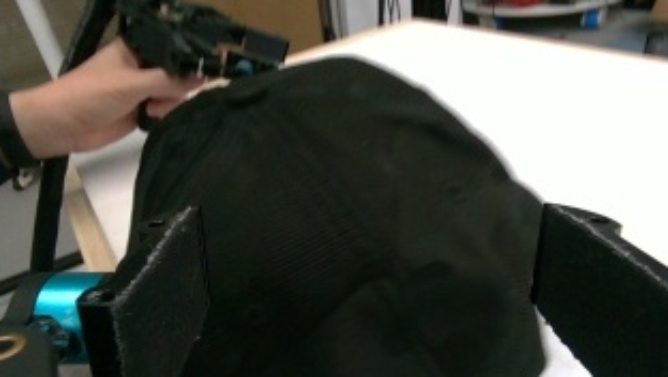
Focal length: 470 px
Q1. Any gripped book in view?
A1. No

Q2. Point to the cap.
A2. (341, 245)

